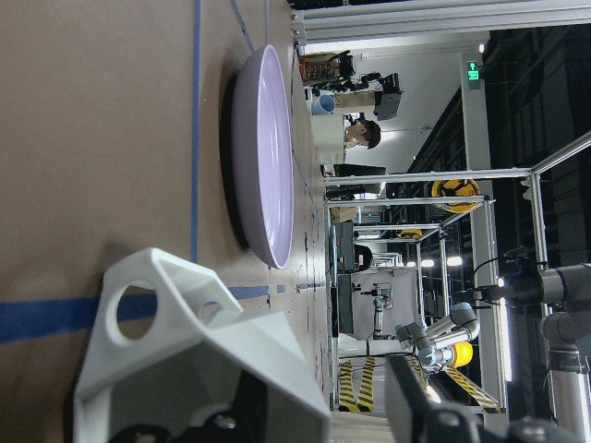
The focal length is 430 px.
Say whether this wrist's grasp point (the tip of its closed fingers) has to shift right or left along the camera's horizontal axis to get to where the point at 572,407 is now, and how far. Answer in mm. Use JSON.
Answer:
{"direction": "right", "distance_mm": 611}

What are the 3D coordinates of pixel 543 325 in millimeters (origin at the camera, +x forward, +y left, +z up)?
(1048, -600, -258)

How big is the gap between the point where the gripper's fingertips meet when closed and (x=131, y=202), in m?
0.10

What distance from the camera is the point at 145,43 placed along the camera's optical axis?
0.19m

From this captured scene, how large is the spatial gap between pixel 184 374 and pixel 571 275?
1.01 meters

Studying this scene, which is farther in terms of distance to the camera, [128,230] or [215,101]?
[215,101]

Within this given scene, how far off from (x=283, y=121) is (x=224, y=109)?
0.16 metres

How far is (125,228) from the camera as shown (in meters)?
0.16

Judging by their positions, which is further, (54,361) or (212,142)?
(212,142)

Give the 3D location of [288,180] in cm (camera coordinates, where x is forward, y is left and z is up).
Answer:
(48.1, 1.2, 4.5)

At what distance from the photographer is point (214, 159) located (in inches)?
11.12

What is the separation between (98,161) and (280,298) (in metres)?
0.43

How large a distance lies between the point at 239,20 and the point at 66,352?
323 mm

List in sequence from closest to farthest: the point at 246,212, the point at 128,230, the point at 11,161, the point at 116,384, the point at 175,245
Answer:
the point at 11,161 → the point at 116,384 → the point at 128,230 → the point at 175,245 → the point at 246,212

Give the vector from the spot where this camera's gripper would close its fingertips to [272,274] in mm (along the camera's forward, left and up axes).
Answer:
(346, 43, -5)

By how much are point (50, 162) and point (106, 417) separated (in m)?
0.08

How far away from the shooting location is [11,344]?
0.348 ft

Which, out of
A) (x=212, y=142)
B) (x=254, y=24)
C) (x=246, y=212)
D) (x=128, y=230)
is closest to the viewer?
(x=128, y=230)

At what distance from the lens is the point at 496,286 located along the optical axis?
912 millimetres

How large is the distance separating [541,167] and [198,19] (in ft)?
6.18

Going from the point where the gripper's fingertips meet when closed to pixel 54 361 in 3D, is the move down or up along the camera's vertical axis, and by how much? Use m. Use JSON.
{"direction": "up", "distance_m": 0.018}

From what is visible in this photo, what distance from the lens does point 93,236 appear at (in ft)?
0.47

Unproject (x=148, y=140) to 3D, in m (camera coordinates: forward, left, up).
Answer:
(0.186, 0.066, 0.035)

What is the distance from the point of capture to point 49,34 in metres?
0.12

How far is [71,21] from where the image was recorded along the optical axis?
0.14 metres

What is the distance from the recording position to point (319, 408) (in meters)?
0.12
